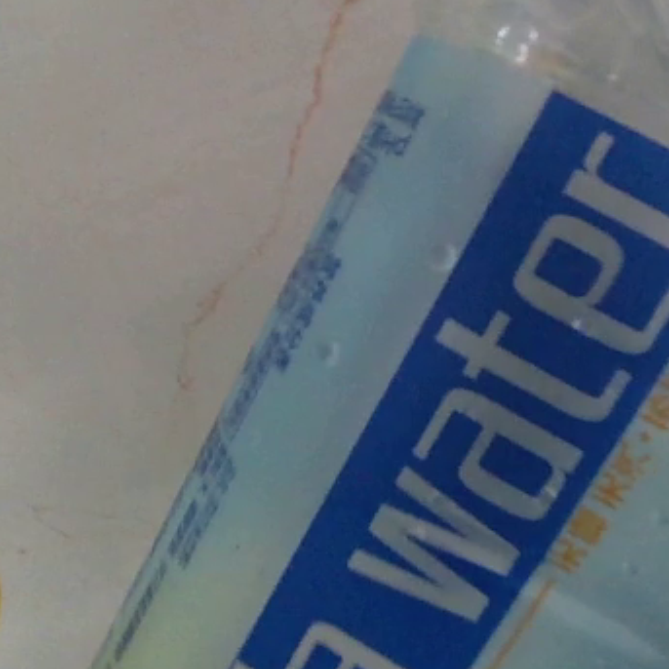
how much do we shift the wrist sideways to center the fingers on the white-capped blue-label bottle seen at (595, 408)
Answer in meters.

0.018 m to the right

